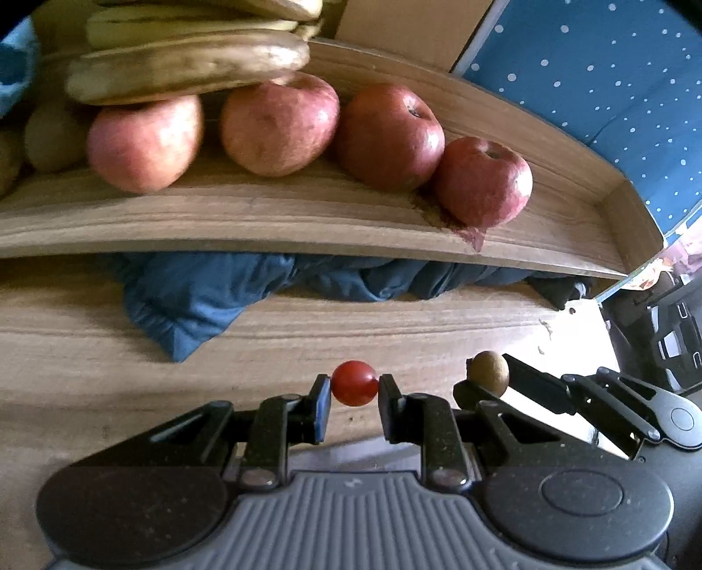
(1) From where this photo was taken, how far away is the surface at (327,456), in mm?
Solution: roughly 170mm
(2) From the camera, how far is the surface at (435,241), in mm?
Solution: roughly 196mm
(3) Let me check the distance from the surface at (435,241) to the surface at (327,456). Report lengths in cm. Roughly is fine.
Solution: roughly 14cm
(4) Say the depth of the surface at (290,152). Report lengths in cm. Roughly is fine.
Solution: roughly 15cm
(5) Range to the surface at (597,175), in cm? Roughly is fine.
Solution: roughly 28cm
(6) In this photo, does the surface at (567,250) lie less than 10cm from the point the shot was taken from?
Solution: no
